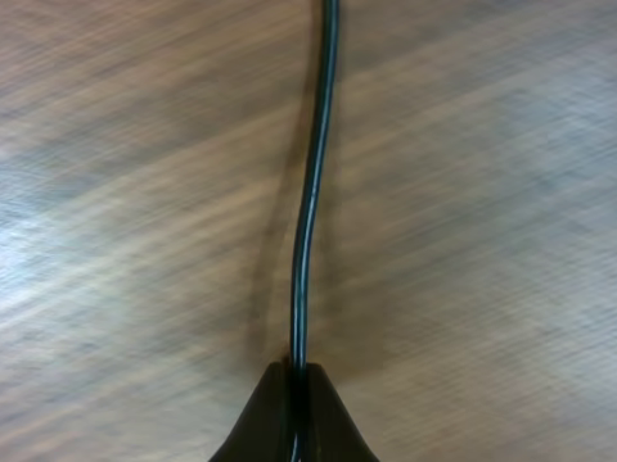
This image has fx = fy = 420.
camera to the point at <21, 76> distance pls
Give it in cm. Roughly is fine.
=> 8 centimeters
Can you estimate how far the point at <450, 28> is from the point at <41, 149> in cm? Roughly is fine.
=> 9 centimeters
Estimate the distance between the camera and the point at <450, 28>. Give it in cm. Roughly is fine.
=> 9 centimeters
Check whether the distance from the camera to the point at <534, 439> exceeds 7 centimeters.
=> Yes
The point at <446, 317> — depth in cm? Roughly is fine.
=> 10 centimeters
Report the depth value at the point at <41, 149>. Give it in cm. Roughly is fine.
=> 9 centimeters
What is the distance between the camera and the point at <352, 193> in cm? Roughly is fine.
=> 9 centimeters
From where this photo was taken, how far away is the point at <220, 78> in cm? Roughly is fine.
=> 9 centimeters
